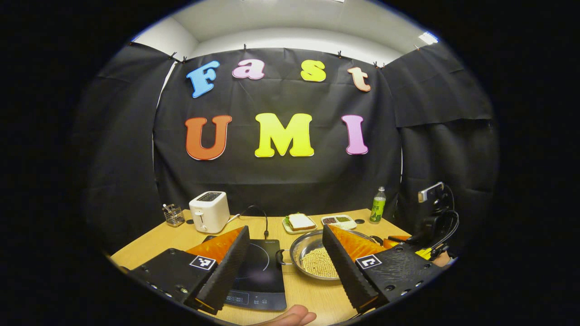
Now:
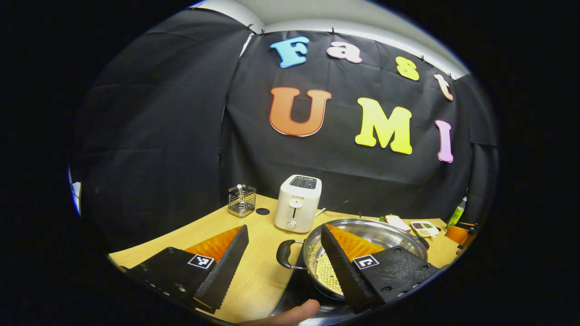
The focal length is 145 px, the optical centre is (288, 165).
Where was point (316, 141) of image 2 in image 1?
[224, 160]
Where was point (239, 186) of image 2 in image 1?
[164, 205]
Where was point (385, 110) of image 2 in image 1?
[282, 120]
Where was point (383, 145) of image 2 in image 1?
[282, 153]
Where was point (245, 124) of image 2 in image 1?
[171, 155]
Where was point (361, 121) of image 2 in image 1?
[259, 135]
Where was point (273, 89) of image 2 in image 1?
[187, 121]
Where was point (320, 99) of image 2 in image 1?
[222, 124]
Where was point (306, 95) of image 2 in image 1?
[211, 122]
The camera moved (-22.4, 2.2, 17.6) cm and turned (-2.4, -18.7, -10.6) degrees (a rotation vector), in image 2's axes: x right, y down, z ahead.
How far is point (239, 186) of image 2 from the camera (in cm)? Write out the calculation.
In image 1: (164, 205)
Lens distortion: too large to triangulate
Estimated depth ≈ 36.2 cm
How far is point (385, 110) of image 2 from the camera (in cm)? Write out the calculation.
In image 1: (282, 120)
Lens distortion: too large to triangulate
Estimated depth ≈ 58.8 cm
